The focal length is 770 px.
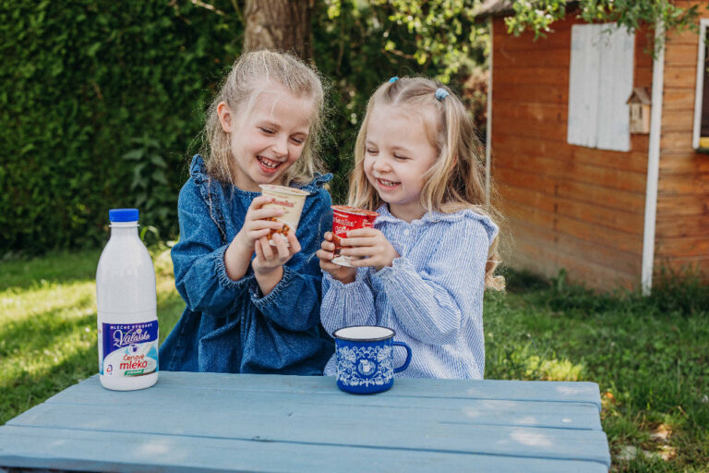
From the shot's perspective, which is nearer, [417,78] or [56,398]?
[56,398]

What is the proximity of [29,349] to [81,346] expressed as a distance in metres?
0.35

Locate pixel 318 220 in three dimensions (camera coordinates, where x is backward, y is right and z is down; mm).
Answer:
(-2488, -118, -52)

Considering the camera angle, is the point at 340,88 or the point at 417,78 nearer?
the point at 417,78

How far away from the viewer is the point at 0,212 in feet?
28.3

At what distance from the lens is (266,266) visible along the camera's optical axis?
2.06 meters

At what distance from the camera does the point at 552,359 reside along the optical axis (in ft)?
14.9

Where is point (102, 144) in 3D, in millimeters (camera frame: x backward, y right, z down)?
(-8719, -2871, -1045)

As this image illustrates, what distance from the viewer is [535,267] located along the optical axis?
25.9 feet

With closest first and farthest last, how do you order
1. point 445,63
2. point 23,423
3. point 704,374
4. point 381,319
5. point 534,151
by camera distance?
point 23,423 → point 381,319 → point 704,374 → point 534,151 → point 445,63

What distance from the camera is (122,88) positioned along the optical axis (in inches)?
340

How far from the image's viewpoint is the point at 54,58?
8.38 m

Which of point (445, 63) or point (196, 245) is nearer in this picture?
point (196, 245)

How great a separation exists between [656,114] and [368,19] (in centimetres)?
421

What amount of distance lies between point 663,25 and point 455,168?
3909 millimetres

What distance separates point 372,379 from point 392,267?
0.97ft

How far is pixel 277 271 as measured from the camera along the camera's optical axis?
2.19m

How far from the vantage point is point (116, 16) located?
8.45 m

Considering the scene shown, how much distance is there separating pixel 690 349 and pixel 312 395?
12.0 ft

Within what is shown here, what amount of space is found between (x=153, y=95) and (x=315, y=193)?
6651 millimetres

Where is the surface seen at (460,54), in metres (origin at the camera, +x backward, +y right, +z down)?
(-9.95, 1.37, -2.35)

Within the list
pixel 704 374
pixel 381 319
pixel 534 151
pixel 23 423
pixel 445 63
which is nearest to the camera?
pixel 23 423

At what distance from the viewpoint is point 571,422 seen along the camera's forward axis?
5.49ft
